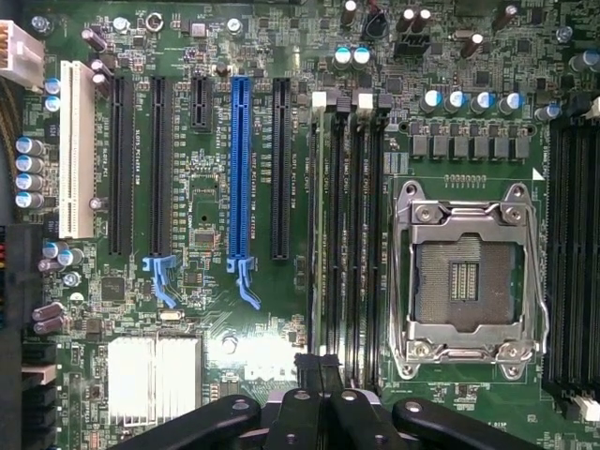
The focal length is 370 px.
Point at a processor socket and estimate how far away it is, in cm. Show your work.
Location: (467, 300)
Edges: (468, 361), (469, 201)
Size in the image = sqrt((469 - 468)^2 + (361 - 201)^2) = 160 px
Physical size ≈ 8.3 cm
Depth = focal length * physical size / size in the image = 370 * 8.3 / 160 = 19.2 cm
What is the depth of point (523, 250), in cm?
18.9
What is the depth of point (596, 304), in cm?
19.0
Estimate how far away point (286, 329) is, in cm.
19.3
